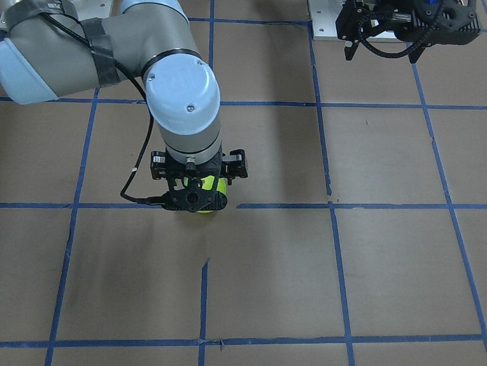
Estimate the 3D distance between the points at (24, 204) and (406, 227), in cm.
72.8
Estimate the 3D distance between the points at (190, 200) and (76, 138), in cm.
43.9
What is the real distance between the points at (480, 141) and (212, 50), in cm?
62.7
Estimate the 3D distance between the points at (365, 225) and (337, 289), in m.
0.13
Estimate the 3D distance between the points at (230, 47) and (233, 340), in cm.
63.3
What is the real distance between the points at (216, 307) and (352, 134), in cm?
44.9
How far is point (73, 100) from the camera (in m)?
0.95
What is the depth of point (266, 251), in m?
0.81
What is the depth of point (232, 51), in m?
1.04
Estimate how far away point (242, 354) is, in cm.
72.3
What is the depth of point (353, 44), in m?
0.59
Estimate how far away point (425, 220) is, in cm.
85.9
